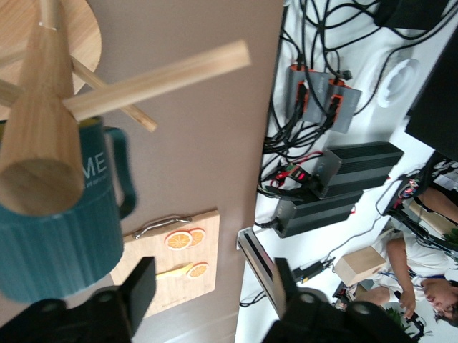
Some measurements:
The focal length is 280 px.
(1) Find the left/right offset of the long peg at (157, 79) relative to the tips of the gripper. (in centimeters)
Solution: 1.9 left
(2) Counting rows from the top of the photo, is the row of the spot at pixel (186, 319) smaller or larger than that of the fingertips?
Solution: larger
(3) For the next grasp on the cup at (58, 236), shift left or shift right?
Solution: left
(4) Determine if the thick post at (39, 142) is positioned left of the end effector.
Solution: yes
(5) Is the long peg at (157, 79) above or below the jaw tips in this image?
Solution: above
